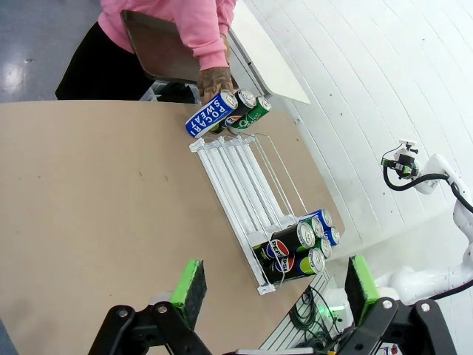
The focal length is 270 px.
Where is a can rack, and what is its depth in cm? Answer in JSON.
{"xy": [255, 214], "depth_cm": 66.1}
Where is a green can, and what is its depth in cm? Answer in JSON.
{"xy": [261, 109], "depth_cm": 68.0}
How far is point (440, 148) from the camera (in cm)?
148.7
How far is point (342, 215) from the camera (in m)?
2.05
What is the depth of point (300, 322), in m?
0.83
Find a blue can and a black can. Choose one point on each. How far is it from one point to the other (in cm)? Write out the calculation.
Blue can: at (224, 103), depth ≈ 55.0 cm
Black can: at (247, 100), depth ≈ 61.7 cm
Offset in the image plane ≈ 5.8 cm
Depth offset = 61.7 - 55.0 = 6.7 cm
Straight-line distance = √(offset in the image plane² + depth offset²) = √(5.8² + 6.7²) = 8.9 cm
